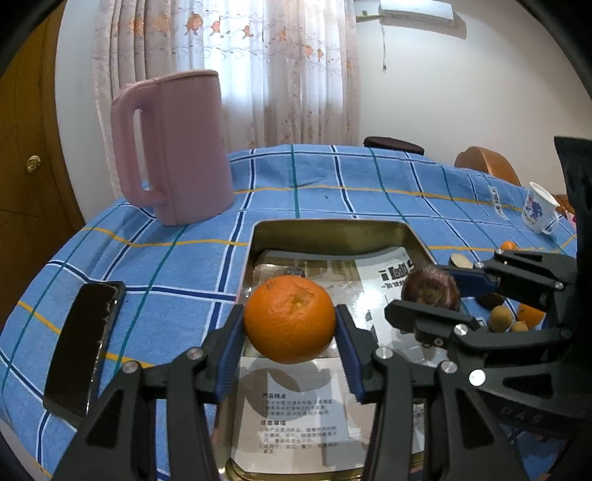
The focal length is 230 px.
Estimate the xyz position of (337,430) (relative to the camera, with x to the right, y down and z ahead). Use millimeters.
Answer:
(29, 106, 103)

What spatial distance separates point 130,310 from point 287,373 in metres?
0.16

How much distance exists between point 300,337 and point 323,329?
12mm

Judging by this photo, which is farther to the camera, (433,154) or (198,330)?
(433,154)

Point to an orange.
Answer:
(291,322)

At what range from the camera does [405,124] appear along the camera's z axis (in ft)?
6.41

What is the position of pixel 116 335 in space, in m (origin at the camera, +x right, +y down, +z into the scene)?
(-0.155, 0.074, 0.150)

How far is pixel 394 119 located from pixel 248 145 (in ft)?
6.06

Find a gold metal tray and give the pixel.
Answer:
[329,226]

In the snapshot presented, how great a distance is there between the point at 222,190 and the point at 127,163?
5.94 inches

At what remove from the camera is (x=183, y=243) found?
0.26 metres

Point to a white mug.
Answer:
[538,209]

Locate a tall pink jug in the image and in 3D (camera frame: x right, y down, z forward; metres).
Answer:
(178, 148), at (-0.143, -0.134, 0.243)

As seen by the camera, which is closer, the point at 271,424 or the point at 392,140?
the point at 271,424

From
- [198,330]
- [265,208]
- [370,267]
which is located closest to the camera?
[198,330]

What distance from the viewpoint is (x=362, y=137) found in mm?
2271

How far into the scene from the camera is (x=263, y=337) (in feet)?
0.31

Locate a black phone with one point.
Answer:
(83, 348)

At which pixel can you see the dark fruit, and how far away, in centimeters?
(431, 287), 11.2 centimeters

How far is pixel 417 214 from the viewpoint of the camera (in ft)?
1.01

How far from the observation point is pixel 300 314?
0.318ft

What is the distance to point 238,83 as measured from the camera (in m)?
0.91

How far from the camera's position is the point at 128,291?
19.2 centimetres
